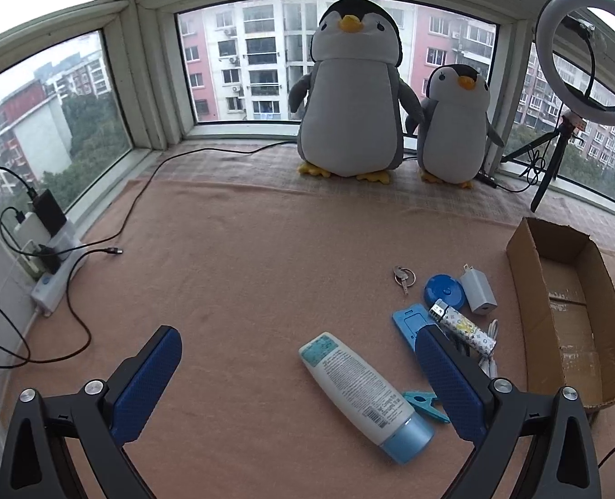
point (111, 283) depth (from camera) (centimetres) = 30.3
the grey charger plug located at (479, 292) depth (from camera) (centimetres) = 25.6
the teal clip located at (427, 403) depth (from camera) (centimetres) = 20.0
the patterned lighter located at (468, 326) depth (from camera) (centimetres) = 23.4
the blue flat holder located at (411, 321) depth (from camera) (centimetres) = 26.0
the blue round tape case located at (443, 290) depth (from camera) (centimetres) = 27.8
